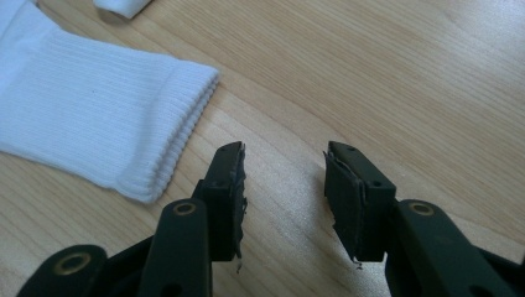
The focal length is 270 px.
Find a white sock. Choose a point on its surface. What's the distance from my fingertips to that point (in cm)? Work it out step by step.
Where the fingertips would meet: pixel (283, 164), depth: about 11.2 cm
White sock: pixel (103, 102), depth: about 13.3 cm
Ahead = object depth - fingertip depth = 13.3 - 11.2 = 2.1 cm
Right of the fingertips: about -8.7 cm
Down from the fingertips: about -2.9 cm
Total distance = sqrt(ahead^2 + right^2 + down^2) = sqrt(2.1^2 + (-8.7)^2 + (-2.9)^2) = 9.4 cm
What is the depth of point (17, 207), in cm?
12.0
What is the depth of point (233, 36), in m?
0.151
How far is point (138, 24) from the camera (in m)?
0.158
